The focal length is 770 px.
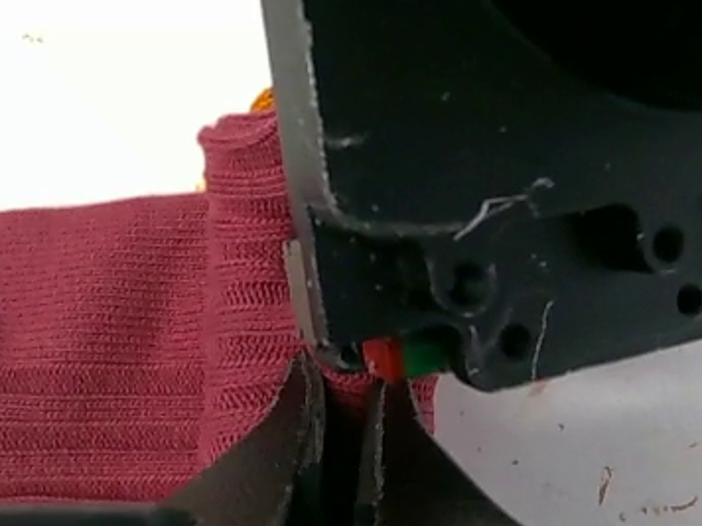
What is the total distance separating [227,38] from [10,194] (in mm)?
64

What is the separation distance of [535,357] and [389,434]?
0.039 metres

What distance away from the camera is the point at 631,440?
0.178 meters

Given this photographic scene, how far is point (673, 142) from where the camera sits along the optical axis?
63 mm

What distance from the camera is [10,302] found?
17.3 cm

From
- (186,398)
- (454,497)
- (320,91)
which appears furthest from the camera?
(186,398)

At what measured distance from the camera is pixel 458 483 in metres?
0.086

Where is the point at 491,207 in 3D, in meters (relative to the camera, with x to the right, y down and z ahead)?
(0.011, -0.004, 0.061)

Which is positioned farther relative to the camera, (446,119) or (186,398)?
(186,398)

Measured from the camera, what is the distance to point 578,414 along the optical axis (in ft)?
0.586

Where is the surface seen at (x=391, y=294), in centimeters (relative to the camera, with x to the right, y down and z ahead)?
(0.4, 0.3, 6.5)

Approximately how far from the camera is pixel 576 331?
70 millimetres

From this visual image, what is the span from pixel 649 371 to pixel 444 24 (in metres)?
0.144

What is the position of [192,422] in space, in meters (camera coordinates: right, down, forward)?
(-0.034, 0.035, 0.169)

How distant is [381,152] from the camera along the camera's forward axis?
0.189 feet

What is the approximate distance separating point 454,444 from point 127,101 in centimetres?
11.4

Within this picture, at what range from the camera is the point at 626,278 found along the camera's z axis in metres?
0.071

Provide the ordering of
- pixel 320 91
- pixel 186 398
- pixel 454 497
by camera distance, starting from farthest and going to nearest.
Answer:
pixel 186 398 → pixel 454 497 → pixel 320 91

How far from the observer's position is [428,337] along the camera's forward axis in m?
0.070

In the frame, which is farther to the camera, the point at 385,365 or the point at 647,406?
the point at 647,406

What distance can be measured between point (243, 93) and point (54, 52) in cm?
4.8
